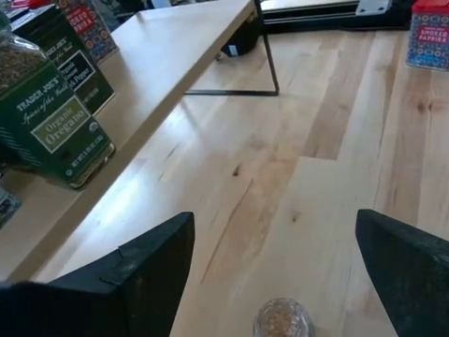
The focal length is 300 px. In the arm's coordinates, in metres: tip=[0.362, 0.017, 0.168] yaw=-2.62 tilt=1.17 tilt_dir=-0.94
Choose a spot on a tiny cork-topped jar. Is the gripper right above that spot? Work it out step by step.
Tiny cork-topped jar: pixel (280, 319)
Spot straight below the gripper: below the picture
Gap right in the picture ≈ -0.016 m
Gap up in the picture ≈ 0.009 m
Picture right, in the arm's axes = (cos(yaw), sin(yaw)) = (cos(-2.62), sin(-2.62)) = (-0.867, -0.498)
Picture up, in the arm's axes = (-sin(yaw), cos(yaw)) = (0.498, -0.867)
Move = gap right · picture right + gap up · picture up = -0.016 · (-0.867, -0.498) + 0.009 · (0.498, -0.867) = (0.018, 0.000) m
Goal = tip + move = (0.362, 0.017) + (0.018, 0.000) = (0.380, 0.017) m
Length of the move = √(0.018² + 0.000²) = 0.018 m
Lined up (within 0.02 m)? 0.018 < 0.02, so yes
